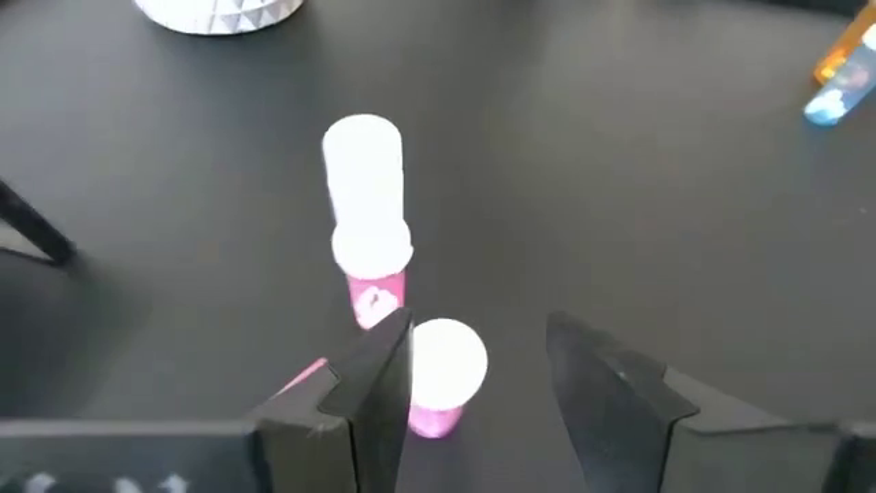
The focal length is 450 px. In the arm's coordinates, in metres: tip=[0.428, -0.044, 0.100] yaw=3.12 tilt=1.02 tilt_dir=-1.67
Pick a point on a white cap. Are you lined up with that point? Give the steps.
White cap: pixel (372, 248)
Spot straight below the gripper: (446, 425)
Error right in the image: about -0.031 m
Error up in the image: about 0.041 m
Image right, in the arm's axes = (cos(yaw), sin(yaw)) = (cos(3.12), sin(3.12)) = (-1.000, 0.022)
Image up, in the arm's axes = (-sin(yaw), cos(yaw)) = (-0.022, -1.000)
Move = error right * image right + error up * image up = -0.031 * (-1.000, 0.022) + 0.041 * (-0.022, -1.000) = (0.030, -0.042) m
Goal = tip + move = (0.428, -0.044) + (0.030, -0.042) = (0.458, -0.086) m
Distance to move = sqrt(0.030^2 + (-0.042)^2) = 0.052 m
Lined up (within 0.02 m)? 0.052 >= 0.02, so no
